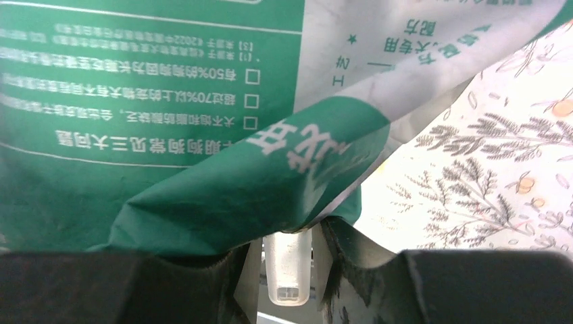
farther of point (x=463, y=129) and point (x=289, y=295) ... point (x=463, y=129)
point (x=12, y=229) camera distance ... 8.0 centimetres
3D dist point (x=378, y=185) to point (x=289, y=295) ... 16.3 centimetres
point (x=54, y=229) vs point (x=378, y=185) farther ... point (x=378, y=185)
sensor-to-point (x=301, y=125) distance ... 6.5 centimetres
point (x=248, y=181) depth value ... 6.5 centimetres
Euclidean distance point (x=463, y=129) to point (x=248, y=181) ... 21.8 centimetres
